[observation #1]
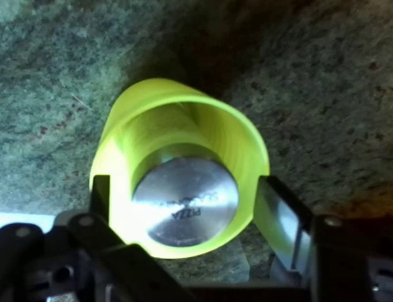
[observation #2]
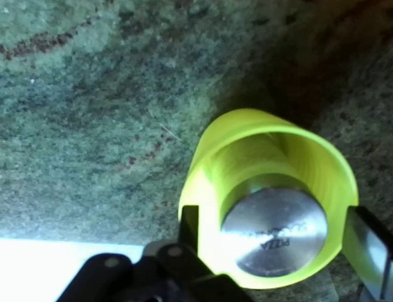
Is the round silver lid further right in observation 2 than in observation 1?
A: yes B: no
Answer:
A
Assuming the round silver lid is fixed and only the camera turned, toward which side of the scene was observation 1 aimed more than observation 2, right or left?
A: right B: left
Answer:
A
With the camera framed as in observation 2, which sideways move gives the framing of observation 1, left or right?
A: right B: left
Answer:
A
